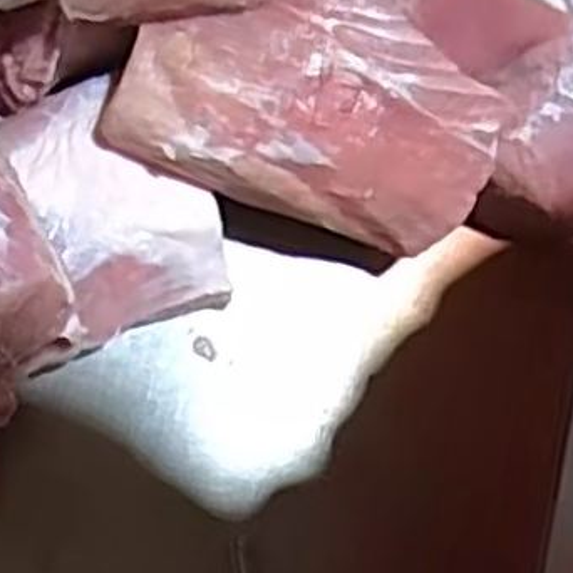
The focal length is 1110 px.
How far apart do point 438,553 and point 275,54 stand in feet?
1.428

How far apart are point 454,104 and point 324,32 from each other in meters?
0.072

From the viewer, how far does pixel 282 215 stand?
0.570 metres

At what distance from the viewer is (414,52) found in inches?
20.74

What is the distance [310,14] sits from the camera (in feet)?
1.708

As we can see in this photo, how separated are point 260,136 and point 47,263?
11.6 cm

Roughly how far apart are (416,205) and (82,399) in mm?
198

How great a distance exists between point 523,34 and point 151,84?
0.194 meters

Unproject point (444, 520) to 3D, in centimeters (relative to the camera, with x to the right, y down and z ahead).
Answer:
(10.9, 16.2, 80.7)

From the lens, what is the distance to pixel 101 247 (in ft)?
1.771

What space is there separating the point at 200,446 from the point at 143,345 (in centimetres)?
6.0

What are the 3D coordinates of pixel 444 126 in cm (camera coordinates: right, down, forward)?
(7.5, -7.7, 53.7)

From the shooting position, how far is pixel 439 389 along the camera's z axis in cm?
75.2

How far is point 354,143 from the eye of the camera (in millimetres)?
526

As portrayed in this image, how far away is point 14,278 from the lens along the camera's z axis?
47.4 cm

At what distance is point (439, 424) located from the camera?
76.9cm

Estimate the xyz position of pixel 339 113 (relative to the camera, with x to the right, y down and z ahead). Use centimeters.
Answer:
(2.5, -8.2, 52.1)

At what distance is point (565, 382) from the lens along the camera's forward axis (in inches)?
29.09
